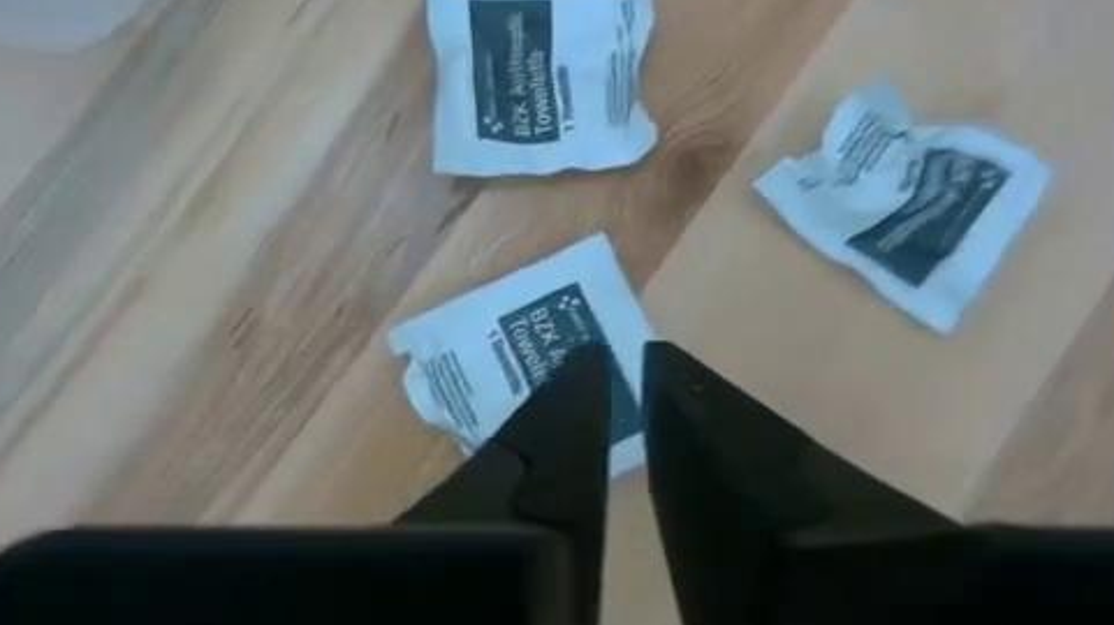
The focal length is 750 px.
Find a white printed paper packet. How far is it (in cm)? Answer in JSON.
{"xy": [909, 197], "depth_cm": 17.0}
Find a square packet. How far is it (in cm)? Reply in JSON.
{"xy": [487, 346], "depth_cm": 16.7}
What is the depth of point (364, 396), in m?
0.168
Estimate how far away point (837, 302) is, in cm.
17.2
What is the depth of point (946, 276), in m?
0.170
